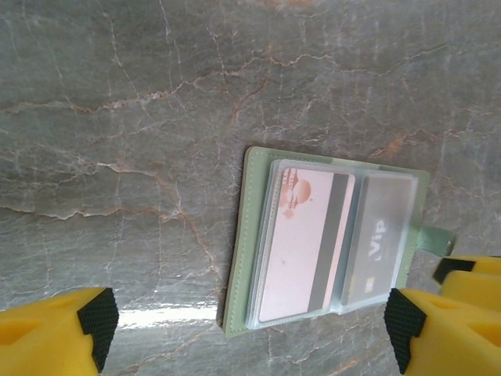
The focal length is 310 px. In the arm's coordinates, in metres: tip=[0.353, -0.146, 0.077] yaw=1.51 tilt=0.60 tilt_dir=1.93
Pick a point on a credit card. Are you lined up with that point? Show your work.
Credit card: pixel (308, 229)
Where the gripper would land if it went straight down: (179, 236)
Error right in the image: about 0.070 m
Error up in the image: about -0.006 m (measured parallel to the ground, though from here the point appears above the landing spot)
Image right, in the arm's axes = (cos(yaw), sin(yaw)) = (cos(1.51), sin(1.51)) = (0.061, 0.998)
Image up, in the arm's axes = (-sin(yaw), cos(yaw)) = (-0.998, 0.061)
Move = error right * image right + error up * image up = 0.070 * (0.061, 0.998) + (-0.006) * (-0.998, 0.061) = (0.010, 0.069) m
Goal = tip + move = (0.353, -0.146) + (0.010, 0.069) = (0.363, -0.077) m
Length of the move = sqrt(0.010^2 + 0.069^2) = 0.070 m
Lined up (within 0.02 m)? 0.070 >= 0.02, so no
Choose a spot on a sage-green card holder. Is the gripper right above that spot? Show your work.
Sage-green card holder: pixel (435, 240)
Where the gripper would land if it went straight down: (179, 236)
Error right in the image: about 0.196 m
Error up in the image: about -0.039 m
Image right, in the arm's axes = (cos(yaw), sin(yaw)) = (cos(1.51), sin(1.51)) = (0.061, 0.998)
Image up, in the arm's axes = (-sin(yaw), cos(yaw)) = (-0.998, 0.061)
Move = error right * image right + error up * image up = 0.196 * (0.061, 0.998) + (-0.039) * (-0.998, 0.061) = (0.051, 0.193) m
Goal = tip + move = (0.353, -0.146) + (0.051, 0.193) = (0.404, 0.047) m
Length of the move = sqrt(0.051^2 + 0.193^2) = 0.200 m
Lined up (within 0.02 m)? 0.200 >= 0.02, so no
